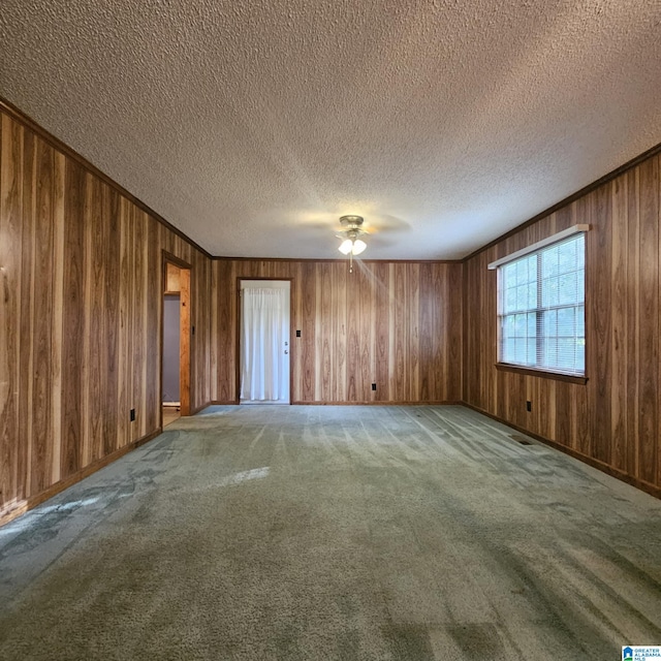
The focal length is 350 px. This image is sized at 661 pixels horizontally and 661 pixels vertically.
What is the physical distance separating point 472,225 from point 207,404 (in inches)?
180

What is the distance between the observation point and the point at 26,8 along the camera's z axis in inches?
52.9

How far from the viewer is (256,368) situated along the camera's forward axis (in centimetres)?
579

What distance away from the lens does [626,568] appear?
1.60 meters

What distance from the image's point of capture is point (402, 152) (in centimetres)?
237

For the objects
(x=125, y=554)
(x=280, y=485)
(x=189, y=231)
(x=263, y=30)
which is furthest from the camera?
(x=189, y=231)

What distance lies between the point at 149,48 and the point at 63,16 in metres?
0.30

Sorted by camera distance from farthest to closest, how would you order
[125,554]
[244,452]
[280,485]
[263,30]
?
[244,452], [280,485], [125,554], [263,30]

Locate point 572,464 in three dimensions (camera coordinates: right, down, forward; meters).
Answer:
(2.08, 1.15, 2.97)

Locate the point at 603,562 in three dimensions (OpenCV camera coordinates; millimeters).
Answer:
(1292, 1097, 1640)

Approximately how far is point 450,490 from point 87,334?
295 centimetres

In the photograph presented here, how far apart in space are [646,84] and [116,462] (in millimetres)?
4321

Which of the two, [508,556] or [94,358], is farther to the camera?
[94,358]

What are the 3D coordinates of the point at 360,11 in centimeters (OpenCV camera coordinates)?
(12, -125, 136)

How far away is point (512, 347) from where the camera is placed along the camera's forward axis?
4.34m

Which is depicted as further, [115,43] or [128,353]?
[128,353]

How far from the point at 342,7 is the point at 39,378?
2.62m

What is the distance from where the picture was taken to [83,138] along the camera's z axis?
89.4 inches

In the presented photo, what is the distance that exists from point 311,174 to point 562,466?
317cm

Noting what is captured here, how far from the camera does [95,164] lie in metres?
2.63

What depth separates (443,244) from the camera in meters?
4.80

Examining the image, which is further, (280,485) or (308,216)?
(308,216)

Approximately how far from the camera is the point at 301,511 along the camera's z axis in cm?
211
